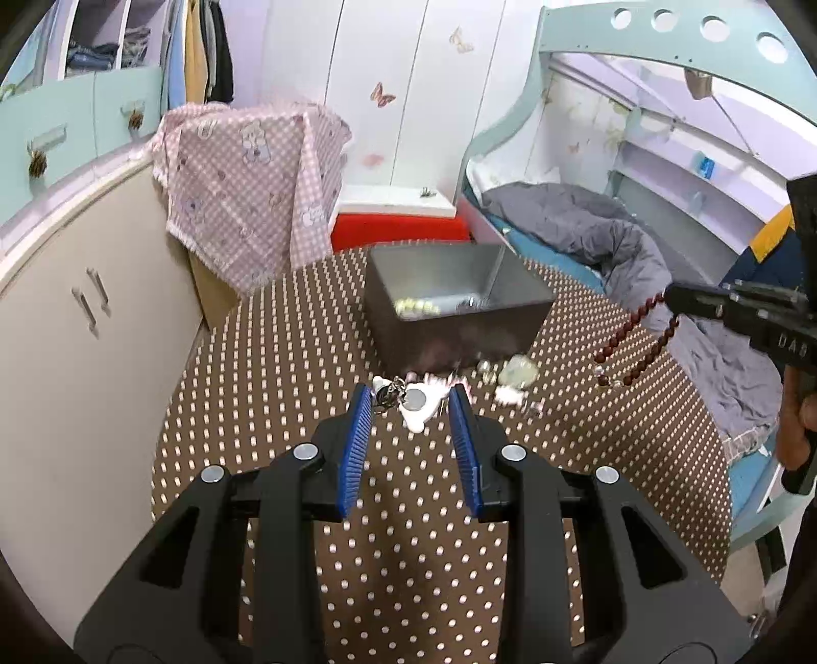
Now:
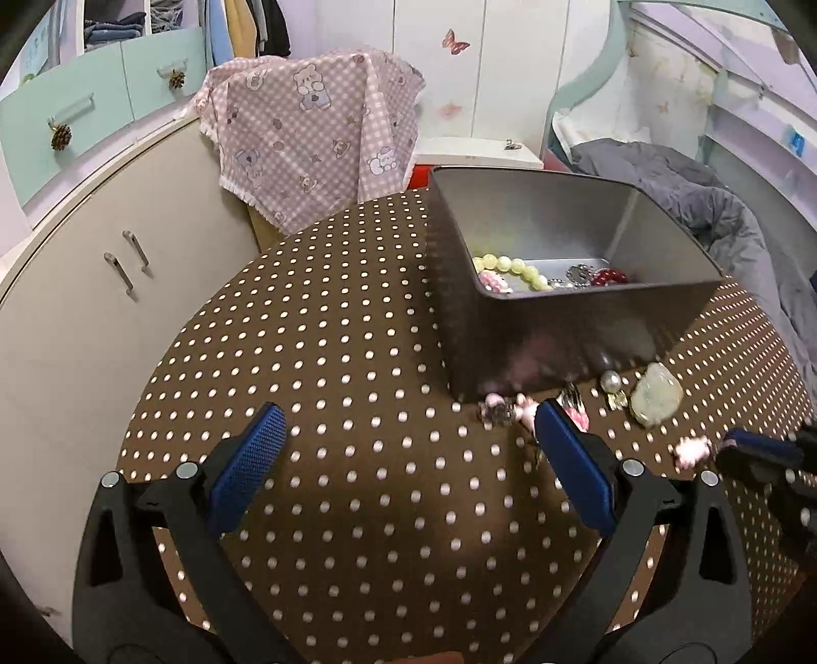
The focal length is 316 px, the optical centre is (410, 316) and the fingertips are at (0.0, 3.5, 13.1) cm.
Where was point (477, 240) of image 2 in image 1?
[398, 289]
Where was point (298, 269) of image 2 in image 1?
[268, 316]
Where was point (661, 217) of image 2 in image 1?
[520, 265]
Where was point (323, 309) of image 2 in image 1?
[290, 343]
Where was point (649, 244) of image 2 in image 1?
[513, 283]
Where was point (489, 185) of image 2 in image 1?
[403, 256]
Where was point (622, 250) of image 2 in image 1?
[496, 287]
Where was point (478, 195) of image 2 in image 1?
[396, 263]
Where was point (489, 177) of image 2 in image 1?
[403, 251]
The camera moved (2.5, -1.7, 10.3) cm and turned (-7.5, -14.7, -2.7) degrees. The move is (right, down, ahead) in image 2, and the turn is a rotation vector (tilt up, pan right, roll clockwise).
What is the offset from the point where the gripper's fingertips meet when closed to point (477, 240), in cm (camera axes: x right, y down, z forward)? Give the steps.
Same point in image 1: (398, 289)
Lens distortion: small
Without the rotation = (398, 289) rotated by (7.5, 14.7, 2.7) degrees = (483, 247)
Disparity in y = 247 - 240 = 7 px, too small to triangulate
Estimated depth ≈ 18.5 cm
Right of the camera ≈ 4.1 cm
Down from the camera ≈ -4.6 cm
Offset = (right, down, depth) - fingertips = (4.1, -4.6, 18.5) - (0.0, 3.5, 13.1) = (4.1, -8.1, 5.4) cm
Is that point where the fingertips would close? no
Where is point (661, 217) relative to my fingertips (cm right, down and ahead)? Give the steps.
Same point in image 1: (520, 265)
Lens distortion: too large to triangulate
Estimated depth ≈ 13.8 cm
Right of the camera ≈ 15.1 cm
Down from the camera ≈ -5.9 cm
Offset = (right, down, depth) - fingertips = (15.1, -5.9, 13.8) - (0.0, 3.5, 13.1) = (15.1, -9.4, 0.7) cm
Is that point where the fingertips would close? no
